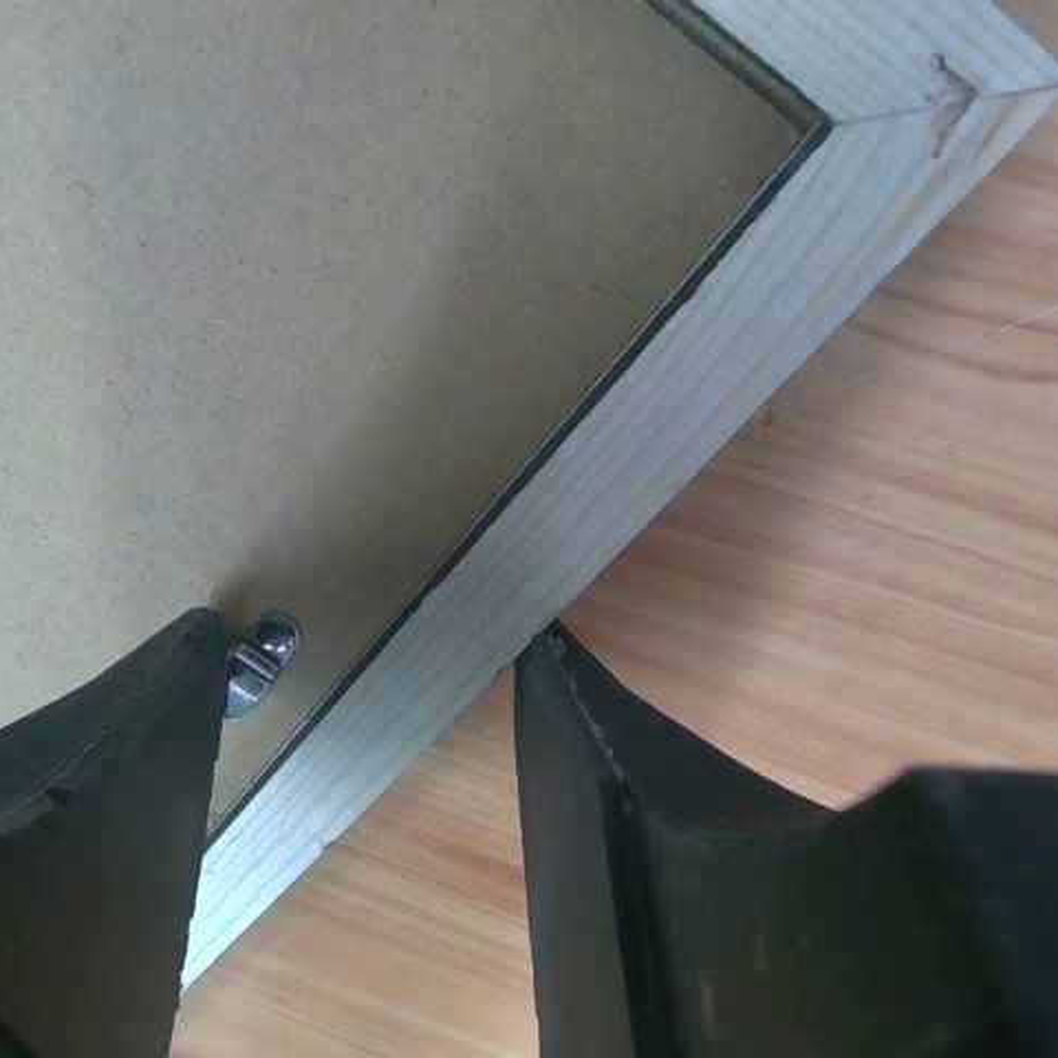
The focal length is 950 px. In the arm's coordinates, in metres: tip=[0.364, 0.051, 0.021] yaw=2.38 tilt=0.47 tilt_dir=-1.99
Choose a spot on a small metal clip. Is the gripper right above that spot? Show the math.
Small metal clip: pixel (261, 655)
Going straight down, the gripper lands at: (353, 637)
Error right in the image: about -0.015 m
Error up in the image: about -0.005 m
Image right, in the arm's axes = (cos(yaw), sin(yaw)) = (cos(2.38), sin(2.38)) = (-0.724, 0.690)
Image up, in the arm's axes = (-sin(yaw), cos(yaw)) = (-0.690, -0.724)
Move = error right * image right + error up * image up = -0.015 * (-0.724, 0.690) + (-0.005) * (-0.690, -0.724) = (0.014, -0.007) m
Target = tip + move = (0.364, 0.051) + (0.014, -0.007) = (0.378, 0.044) m
Length of the move = sqrt(0.014^2 + (-0.007)^2) = 0.016 m
Lined up (within 0.02 m)? 0.016 < 0.02, so yes
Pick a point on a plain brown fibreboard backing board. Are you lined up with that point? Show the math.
Plain brown fibreboard backing board: pixel (34, 325)
Going straight down, the gripper lands at: (353, 637)
Error right in the image: about -0.045 m
Error up in the image: about 0.048 m
Image right, in the arm's axes = (cos(yaw), sin(yaw)) = (cos(2.38), sin(2.38)) = (-0.724, 0.690)
Image up, in the arm's axes = (-sin(yaw), cos(yaw)) = (-0.690, -0.724)
Move = error right * image right + error up * image up = -0.045 * (-0.724, 0.690) + 0.048 * (-0.690, -0.724) = (-0.001, -0.066) m
Target = tip + move = (0.364, 0.051) + (-0.001, -0.066) = (0.363, -0.015) m
Length of the move = sqrt((-0.001)^2 + (-0.066)^2) = 0.066 m
Lined up (within 0.02 m)? 0.066 >= 0.02, so no
